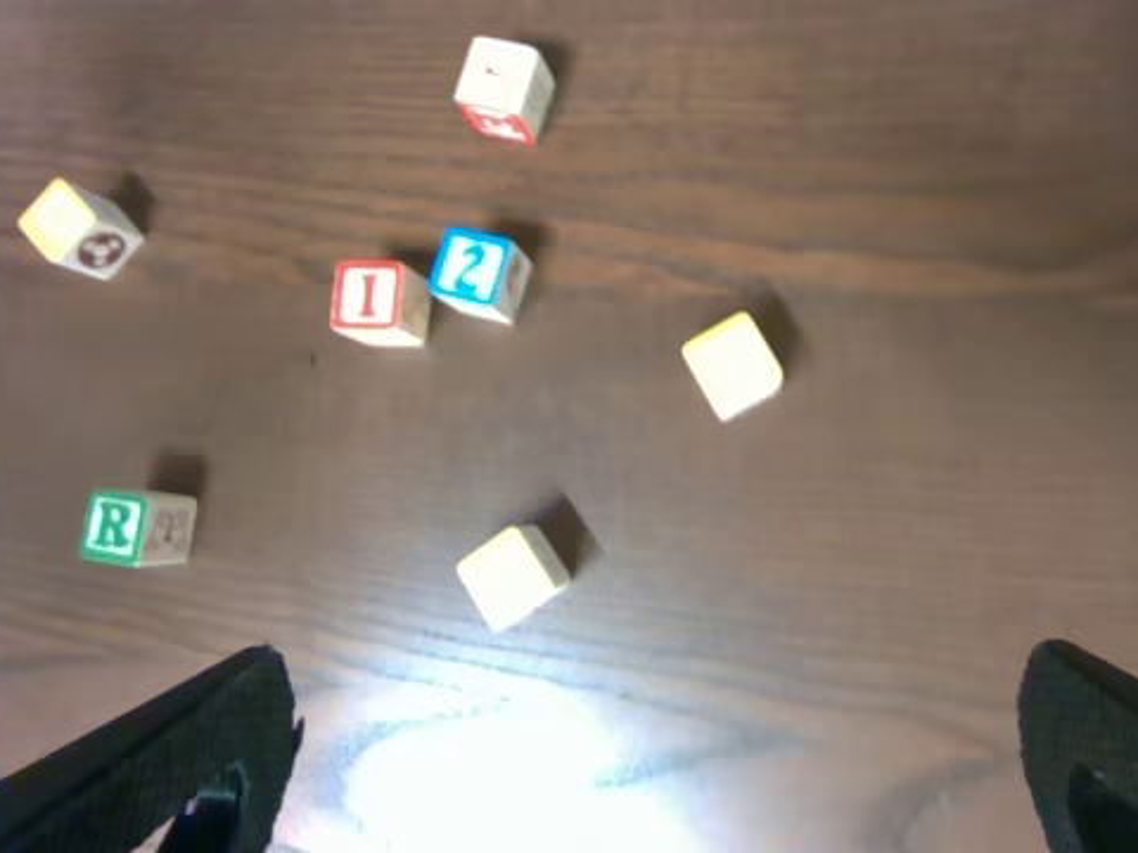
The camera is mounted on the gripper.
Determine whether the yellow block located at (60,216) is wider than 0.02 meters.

Yep.

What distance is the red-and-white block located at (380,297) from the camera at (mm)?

322 millimeters.

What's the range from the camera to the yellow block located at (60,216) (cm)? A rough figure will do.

35 centimeters.

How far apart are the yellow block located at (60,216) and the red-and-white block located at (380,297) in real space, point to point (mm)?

167 millimeters.

